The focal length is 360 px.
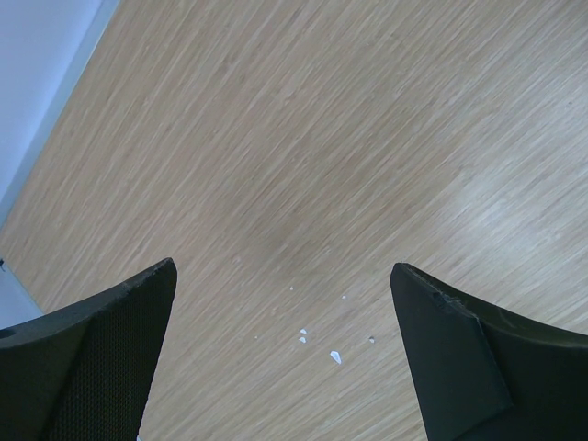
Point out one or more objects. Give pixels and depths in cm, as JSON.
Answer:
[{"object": "bare table", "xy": [303, 138], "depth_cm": 37.2}]

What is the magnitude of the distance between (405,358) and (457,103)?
0.835 feet

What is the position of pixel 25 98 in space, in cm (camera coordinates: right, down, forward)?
(-36.2, -16.6, 47.9)

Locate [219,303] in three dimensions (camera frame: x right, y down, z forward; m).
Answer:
(-0.093, 0.100, 0.444)

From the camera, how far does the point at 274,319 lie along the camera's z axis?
0.420 metres

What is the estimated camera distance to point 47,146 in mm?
507

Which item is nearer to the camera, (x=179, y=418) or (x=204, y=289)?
(x=204, y=289)

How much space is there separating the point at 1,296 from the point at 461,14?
0.782 meters

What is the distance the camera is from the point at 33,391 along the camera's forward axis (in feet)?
0.211

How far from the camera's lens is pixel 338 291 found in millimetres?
386

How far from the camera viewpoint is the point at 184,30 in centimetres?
40.1

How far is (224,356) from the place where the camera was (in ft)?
1.491

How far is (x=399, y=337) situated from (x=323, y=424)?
0.484 ft

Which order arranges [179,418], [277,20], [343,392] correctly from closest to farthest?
[277,20], [343,392], [179,418]

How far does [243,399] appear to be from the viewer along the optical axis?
1.495 feet

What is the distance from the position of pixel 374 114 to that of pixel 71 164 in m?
0.416

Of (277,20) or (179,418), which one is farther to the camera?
(179,418)

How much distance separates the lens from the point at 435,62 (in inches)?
12.53
